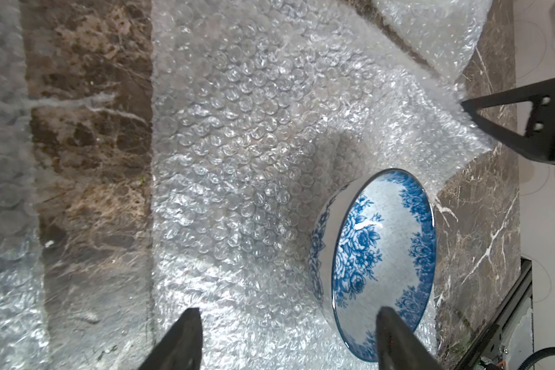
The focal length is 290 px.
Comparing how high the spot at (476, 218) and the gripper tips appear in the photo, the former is higher.
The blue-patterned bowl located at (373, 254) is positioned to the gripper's right.
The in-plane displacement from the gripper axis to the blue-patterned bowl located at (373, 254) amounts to 6.7 centimetres right and 7.6 centimetres down.
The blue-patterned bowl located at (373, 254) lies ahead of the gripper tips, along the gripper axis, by 10.9 centimetres.
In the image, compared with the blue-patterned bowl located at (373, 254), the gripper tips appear lower.
